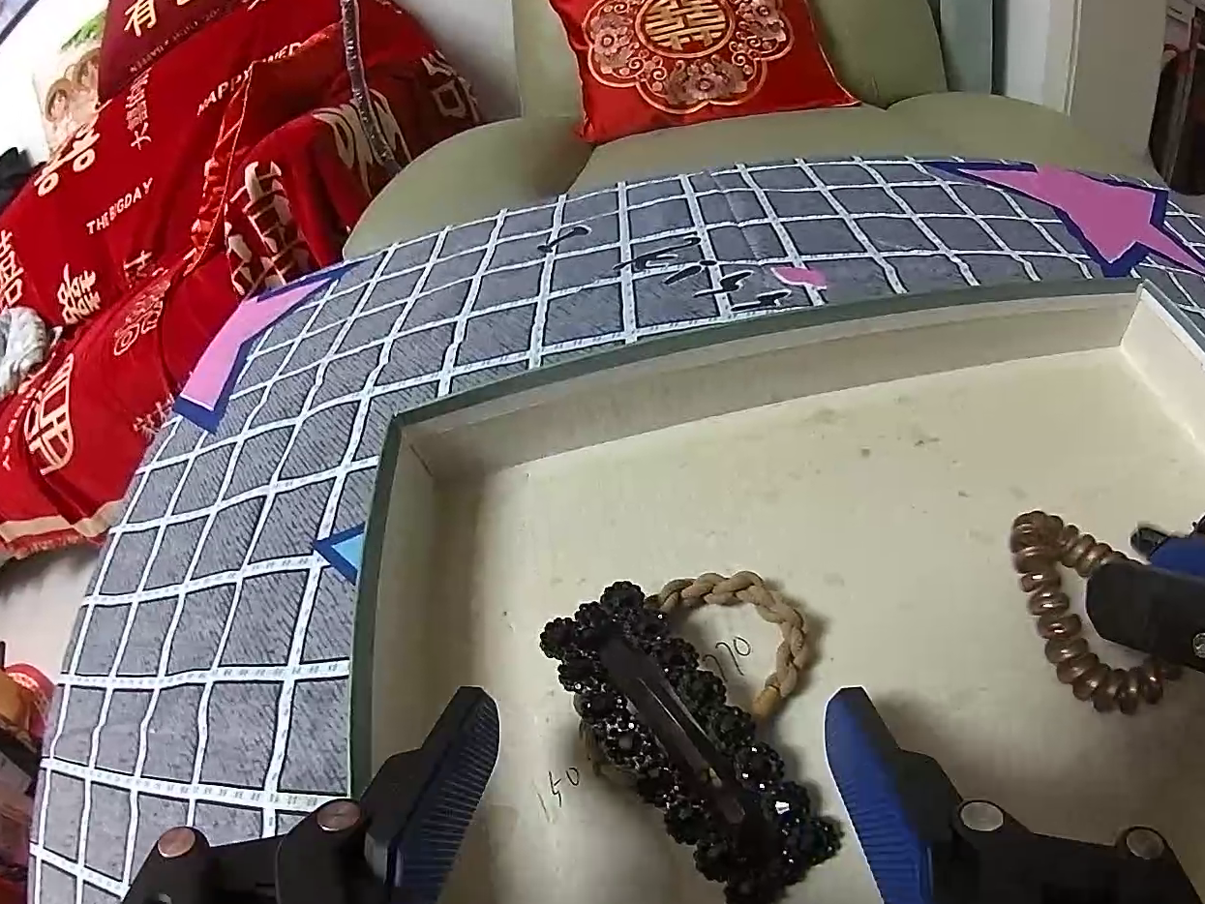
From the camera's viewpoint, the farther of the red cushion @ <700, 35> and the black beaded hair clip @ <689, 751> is the red cushion.
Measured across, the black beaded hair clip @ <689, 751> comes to 0.027 m.
